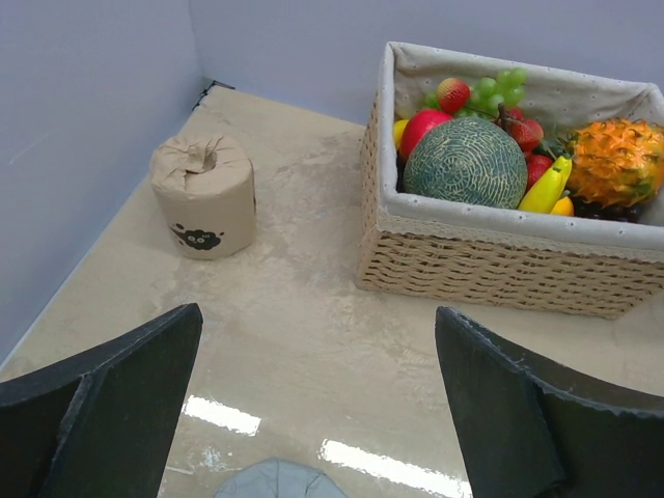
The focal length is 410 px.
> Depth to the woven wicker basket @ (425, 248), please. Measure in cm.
approx. 41.3 cm
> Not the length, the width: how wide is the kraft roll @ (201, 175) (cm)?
approx. 10.3 cm
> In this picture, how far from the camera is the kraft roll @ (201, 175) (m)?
approx. 0.415 m
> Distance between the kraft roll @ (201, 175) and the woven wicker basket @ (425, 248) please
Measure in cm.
approx. 24.2 cm
